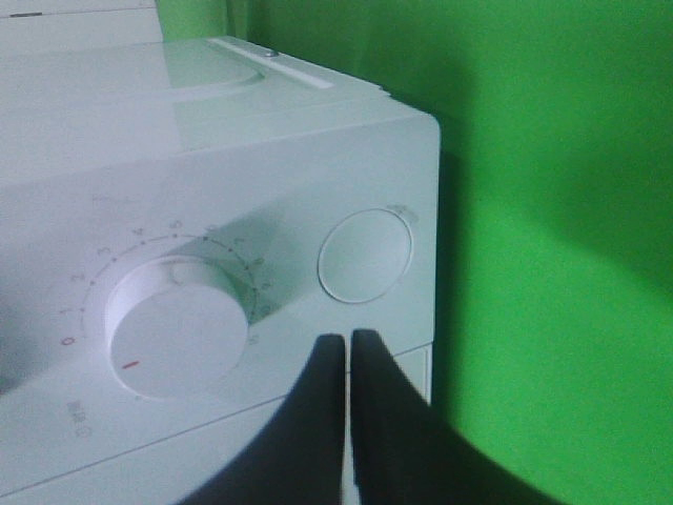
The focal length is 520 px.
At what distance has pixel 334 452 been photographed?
0.072 m

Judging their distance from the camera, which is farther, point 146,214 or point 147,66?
point 147,66

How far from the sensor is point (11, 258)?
0.429 feet

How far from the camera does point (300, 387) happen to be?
0.091 m

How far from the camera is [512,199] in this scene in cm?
16.2

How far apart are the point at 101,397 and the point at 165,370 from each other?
2.9cm

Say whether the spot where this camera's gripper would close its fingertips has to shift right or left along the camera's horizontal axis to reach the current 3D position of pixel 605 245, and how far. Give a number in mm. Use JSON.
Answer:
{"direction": "right", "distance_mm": 67}

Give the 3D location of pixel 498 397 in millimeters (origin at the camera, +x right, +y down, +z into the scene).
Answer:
(57, 57, 184)

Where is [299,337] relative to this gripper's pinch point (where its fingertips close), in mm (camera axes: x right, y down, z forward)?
(-13, 3, 53)

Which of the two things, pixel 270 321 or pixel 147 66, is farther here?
pixel 147 66

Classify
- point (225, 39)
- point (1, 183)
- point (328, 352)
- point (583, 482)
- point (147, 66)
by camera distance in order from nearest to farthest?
point (328, 352) → point (1, 183) → point (583, 482) → point (147, 66) → point (225, 39)

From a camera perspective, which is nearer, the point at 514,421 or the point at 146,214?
the point at 146,214

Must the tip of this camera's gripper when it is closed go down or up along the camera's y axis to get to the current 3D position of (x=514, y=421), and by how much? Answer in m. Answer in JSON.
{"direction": "down", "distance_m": 0.032}

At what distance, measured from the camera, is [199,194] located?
0.467ft

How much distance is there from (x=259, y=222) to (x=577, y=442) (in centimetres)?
11.2

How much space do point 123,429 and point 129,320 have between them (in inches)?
2.02

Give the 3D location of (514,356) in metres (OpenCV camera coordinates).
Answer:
(0.058, 0.040, 0.172)

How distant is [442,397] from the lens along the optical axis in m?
0.223

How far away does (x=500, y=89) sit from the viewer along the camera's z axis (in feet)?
0.524

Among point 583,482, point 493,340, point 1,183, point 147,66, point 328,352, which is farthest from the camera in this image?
point 147,66

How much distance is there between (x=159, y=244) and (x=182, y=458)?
81 millimetres

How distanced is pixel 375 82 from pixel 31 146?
0.134 m

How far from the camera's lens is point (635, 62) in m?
0.118

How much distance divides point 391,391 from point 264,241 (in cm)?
7.5

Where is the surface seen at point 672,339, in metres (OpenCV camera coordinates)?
(0.076, 0.024, 0.120)

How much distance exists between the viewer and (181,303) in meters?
0.136

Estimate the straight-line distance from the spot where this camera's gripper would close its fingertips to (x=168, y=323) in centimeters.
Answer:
4.8
